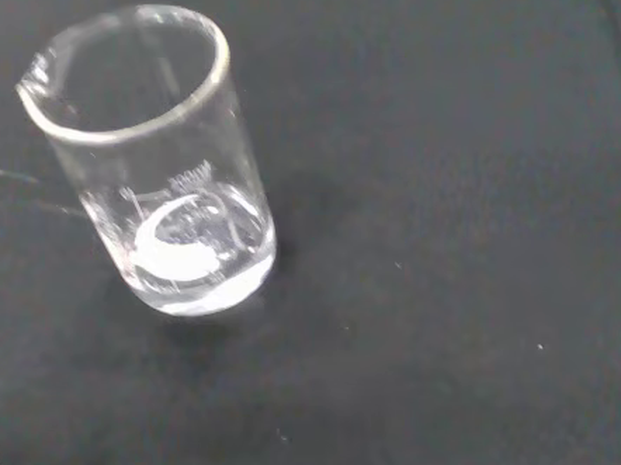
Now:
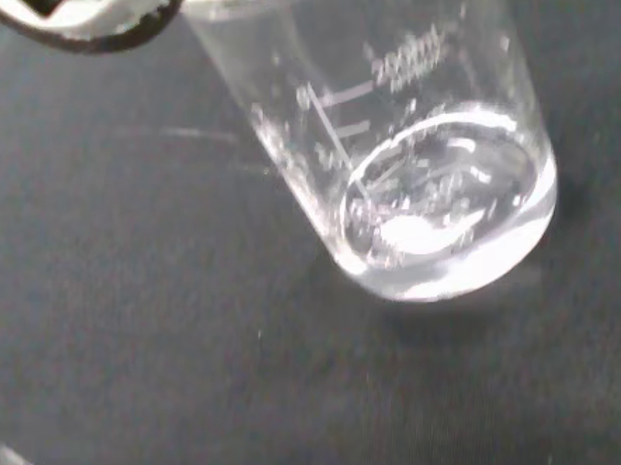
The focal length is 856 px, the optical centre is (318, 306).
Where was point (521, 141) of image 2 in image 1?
[254, 213]
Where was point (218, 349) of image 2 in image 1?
[36, 345]
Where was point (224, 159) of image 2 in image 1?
[27, 196]
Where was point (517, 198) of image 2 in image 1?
[251, 251]
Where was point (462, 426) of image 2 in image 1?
[215, 397]
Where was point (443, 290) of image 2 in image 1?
[202, 308]
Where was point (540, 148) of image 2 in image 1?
[265, 219]
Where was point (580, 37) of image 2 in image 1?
[292, 137]
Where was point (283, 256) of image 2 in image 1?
[83, 278]
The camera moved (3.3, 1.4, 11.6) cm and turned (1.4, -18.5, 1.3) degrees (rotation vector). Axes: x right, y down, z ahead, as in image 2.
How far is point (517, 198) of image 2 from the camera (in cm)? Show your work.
Same point in image 1: (251, 251)
Lens distortion: small
Without the rotation = (251, 251) rotated by (-1.4, 18.5, -1.3) degrees = (531, 269)
Shift in y = 269 - 198 = 71 px
Pixels from centre = 269 - 306 = -37 px
Depth = (focal length × move down - pixels from centre × move ahead) / shift = (856 × 1.4 - (-37) × 11.6) / 71 = (1198.4 - (-429.2)) / 71 = 1627.6 / 71 = 22.9 cm
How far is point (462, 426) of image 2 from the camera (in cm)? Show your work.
Same point in image 1: (215, 397)
Lens distortion: small
Without the rotation = (215, 397) rotated by (-1.4, 18.5, -1.3) degrees = (497, 419)
Shift in x = 497 - 462 = 35 px
Pixels from centre = 497 - 318 = 179 px
Depth = (focal length × move right - pixels from centre × move ahead) / shift = (856 × 3.3 - 179 × 11.6) / 35 = (2824.8 - 2076.4) / 35 = 748.4 / 35 = 21.4 cm
